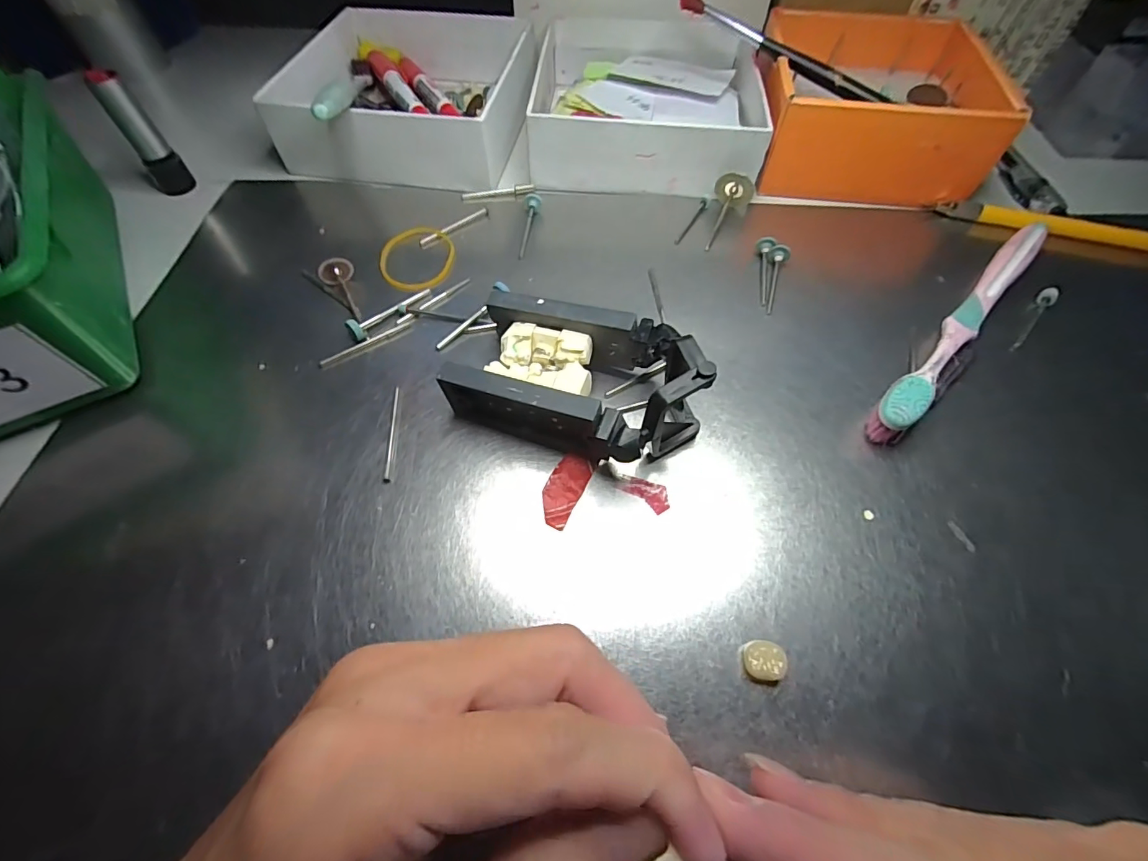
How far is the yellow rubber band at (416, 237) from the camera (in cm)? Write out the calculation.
Edges: (379, 258), (456, 258)
Actual span ≈ 4.0 cm
Span in pixels = 456 - 379 = 77 px
Focal length ≈ 480 px
Distance = focal length × actual span / span in pixels = 480 × 4.0 / 77 = 24.9 cm
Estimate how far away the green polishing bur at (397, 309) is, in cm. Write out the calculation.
Edges: (345, 325), (430, 292)
Actual span ≈ 4.3 cm
Span in pixels = √((430 - 345)² + (325 - 292)²) = 91 px
Distance = focal length × actual span / span in pixels = 480 × 4.3 / 91 = 22.7 cm
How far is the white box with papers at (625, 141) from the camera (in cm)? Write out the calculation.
Edges: (526, 113), (770, 113)
Actual span ≈ 15.3 cm
Span in pixels = 770 - 526 = 244 px
Distance = focal length × actual span / span in pixels = 480 × 15.3 / 244 = 30.1 cm
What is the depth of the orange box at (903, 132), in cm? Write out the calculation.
Edges: (769, 106), (1029, 108)
Actual span ≈ 15.6 cm
Span in pixels = √((1029 - 769)² + (108 - 106)²) = 260 px
Distance = focal length × actual span / span in pixels = 480 × 15.6 / 260 = 28.8 cm
